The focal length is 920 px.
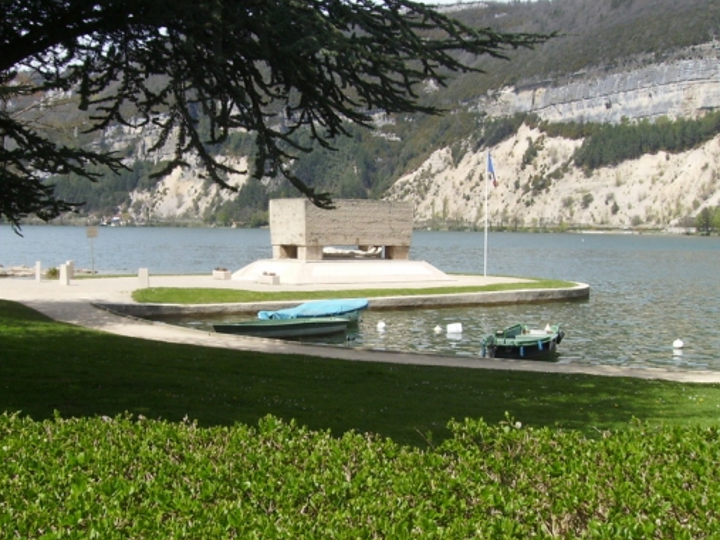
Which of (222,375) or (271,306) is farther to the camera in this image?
(271,306)

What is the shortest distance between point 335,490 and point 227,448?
1.16 m

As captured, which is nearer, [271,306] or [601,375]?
[601,375]

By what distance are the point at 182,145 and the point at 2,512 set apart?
660 cm

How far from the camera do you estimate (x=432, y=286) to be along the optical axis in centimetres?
3892

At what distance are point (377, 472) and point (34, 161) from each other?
17.3ft

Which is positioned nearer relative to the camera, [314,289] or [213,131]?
[213,131]

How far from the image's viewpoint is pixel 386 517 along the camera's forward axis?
13.9 feet

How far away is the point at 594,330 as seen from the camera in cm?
3082

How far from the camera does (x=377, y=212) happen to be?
43333 millimetres

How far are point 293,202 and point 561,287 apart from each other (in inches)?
484

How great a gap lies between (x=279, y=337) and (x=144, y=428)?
18512 mm

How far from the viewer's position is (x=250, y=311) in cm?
2960

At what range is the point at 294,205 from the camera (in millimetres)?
41351

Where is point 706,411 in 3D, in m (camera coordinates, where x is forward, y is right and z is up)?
(11.86, 4.33, -1.77)

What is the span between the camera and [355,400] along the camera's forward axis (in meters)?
11.4

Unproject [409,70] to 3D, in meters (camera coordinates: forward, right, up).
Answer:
(9.22, 0.49, 1.99)

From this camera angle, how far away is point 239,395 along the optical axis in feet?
35.9

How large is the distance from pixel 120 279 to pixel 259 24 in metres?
30.6

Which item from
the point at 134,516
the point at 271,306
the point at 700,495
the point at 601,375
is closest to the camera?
the point at 134,516

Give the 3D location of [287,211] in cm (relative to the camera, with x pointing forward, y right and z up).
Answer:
(4183, -330, 268)

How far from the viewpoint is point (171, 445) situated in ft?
19.2

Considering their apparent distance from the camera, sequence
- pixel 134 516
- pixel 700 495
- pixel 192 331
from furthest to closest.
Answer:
pixel 192 331 > pixel 700 495 > pixel 134 516
